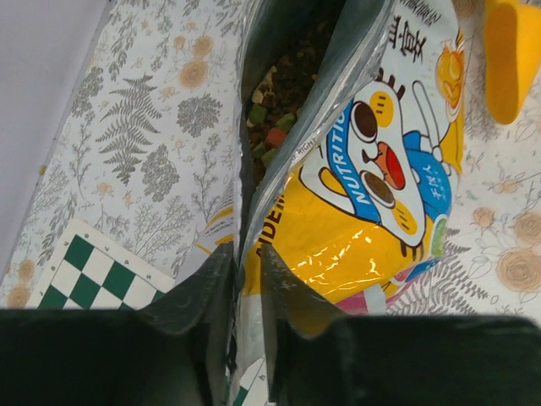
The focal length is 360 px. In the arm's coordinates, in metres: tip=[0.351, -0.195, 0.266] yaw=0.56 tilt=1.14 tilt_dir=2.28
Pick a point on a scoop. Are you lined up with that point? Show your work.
Scoop: pixel (519, 24)
Spot straight below the gripper: (245, 252)
Gap right in the picture ~ 0.189 m
Gap up in the picture ~ 0.214 m
Picture right, in the arm's axes = (cos(yaw), sin(yaw)) = (cos(0.56), sin(0.56)) = (0.847, 0.531)
Picture up, in the arm's axes = (-sin(yaw), cos(yaw)) = (-0.531, 0.847)
Move = gap right * picture right + gap up * picture up = 0.189 * (0.847, 0.531) + 0.214 * (-0.531, 0.847) = (0.046, 0.282) m
New position = tip + move = (0.351, -0.195) + (0.046, 0.282) = (0.397, 0.087) m
Distance to move = sqrt(0.046**2 + 0.282**2) = 0.286 m
Lined up (within 0.02 m)? 0.286 >= 0.02, so no
